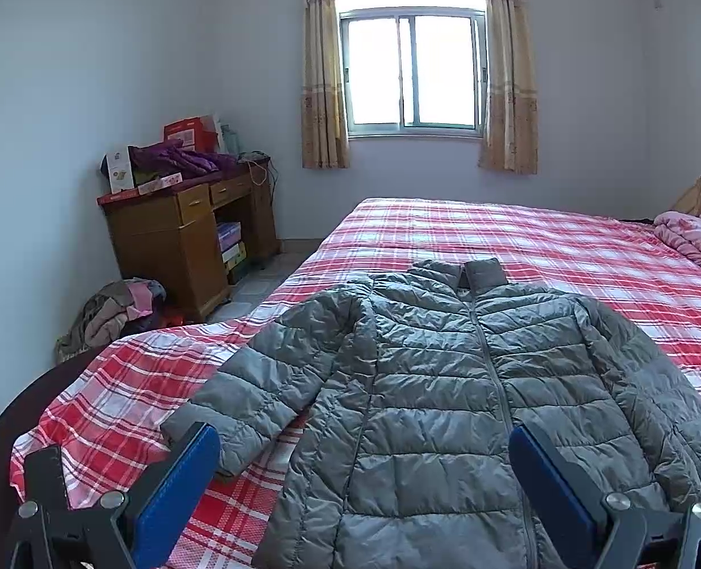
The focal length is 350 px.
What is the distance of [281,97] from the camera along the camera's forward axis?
2.292 metres

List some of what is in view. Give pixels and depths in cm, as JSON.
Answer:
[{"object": "red plaid bed", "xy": [557, 250], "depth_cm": 94.8}, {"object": "wooden desk", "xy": [177, 234], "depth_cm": 158.3}, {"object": "grey quilted puffer jacket", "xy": [434, 414], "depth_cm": 38.3}]

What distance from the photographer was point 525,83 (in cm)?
181.3

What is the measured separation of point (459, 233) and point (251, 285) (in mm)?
1502

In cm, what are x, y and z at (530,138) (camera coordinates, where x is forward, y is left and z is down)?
(196.2, -116.6, -100.4)

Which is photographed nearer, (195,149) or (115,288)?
(115,288)

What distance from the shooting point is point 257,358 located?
0.499m

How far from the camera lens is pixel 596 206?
205.9 centimetres

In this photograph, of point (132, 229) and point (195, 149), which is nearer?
point (132, 229)

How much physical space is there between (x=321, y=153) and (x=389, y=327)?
205.5 centimetres

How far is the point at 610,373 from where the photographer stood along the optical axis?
1.278 ft

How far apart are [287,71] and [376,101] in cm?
69.4

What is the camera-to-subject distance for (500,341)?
0.513 meters

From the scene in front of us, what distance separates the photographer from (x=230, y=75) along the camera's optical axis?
227.3 centimetres

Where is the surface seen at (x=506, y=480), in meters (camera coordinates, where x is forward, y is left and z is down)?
(0.287, -0.158, 0.194)

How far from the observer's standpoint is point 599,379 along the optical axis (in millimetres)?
393

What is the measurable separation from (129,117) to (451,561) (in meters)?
2.441

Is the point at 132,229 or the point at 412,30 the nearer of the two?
the point at 132,229
